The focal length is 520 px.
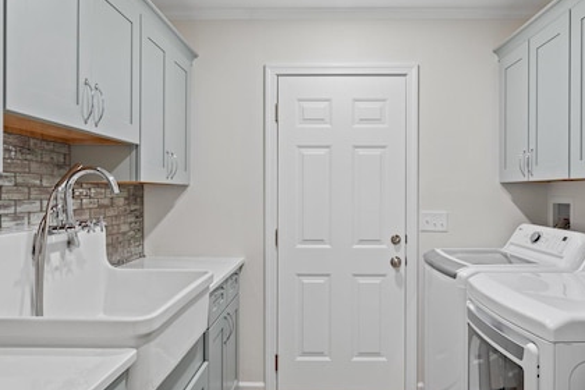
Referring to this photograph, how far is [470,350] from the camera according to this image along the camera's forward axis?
216cm

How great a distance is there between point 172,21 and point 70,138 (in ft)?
4.49

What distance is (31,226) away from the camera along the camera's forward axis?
2.01 meters

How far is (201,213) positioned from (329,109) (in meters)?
1.03

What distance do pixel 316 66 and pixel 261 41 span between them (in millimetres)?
383

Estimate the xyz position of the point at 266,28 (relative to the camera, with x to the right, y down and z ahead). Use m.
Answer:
(-0.16, -1.03, 3.20)

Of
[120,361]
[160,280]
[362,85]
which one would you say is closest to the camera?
[120,361]

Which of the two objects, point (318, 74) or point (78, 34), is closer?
point (78, 34)

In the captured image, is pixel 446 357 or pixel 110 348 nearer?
pixel 110 348

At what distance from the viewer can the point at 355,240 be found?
3.20m

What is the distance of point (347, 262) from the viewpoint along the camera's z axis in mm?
3194

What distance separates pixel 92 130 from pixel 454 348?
1.79 m

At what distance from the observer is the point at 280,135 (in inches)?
126

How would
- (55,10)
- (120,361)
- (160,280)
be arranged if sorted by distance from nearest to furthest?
1. (120,361)
2. (55,10)
3. (160,280)

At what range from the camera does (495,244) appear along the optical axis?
3.16 m

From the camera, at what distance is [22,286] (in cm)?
165

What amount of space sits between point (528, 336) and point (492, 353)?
320mm

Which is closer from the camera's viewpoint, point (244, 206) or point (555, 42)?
point (555, 42)

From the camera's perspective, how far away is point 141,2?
7.53 feet

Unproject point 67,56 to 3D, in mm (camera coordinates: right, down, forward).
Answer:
(-702, -434, 1635)

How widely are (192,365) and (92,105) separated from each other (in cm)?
107

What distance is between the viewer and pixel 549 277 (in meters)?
2.24

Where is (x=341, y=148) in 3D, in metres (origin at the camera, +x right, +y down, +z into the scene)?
(0.31, -0.29, 3.19)
